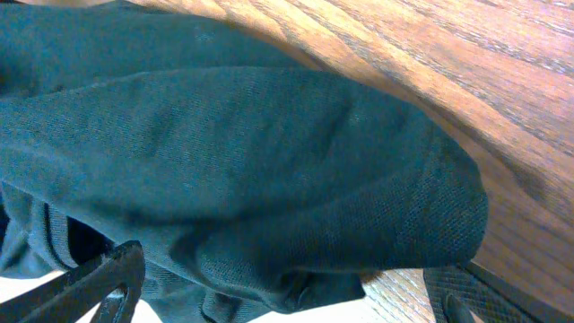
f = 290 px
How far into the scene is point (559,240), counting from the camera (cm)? 10.6 centimetres
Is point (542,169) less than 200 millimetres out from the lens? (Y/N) Y
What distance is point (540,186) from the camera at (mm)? 111 millimetres
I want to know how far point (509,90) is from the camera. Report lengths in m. 0.119 metres
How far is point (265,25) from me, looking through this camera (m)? 0.174 metres
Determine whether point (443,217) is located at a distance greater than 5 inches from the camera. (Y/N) N
